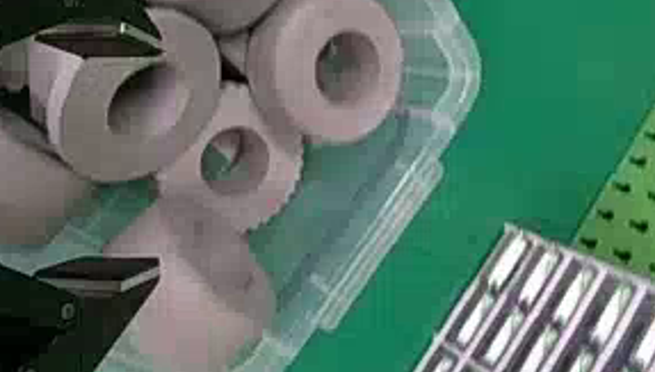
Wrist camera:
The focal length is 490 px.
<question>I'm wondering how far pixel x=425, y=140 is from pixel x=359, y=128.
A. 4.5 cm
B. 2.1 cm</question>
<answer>A.</answer>
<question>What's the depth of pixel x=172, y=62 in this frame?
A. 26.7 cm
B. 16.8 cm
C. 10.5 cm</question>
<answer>A.</answer>
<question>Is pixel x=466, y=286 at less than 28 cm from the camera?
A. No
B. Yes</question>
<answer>A.</answer>
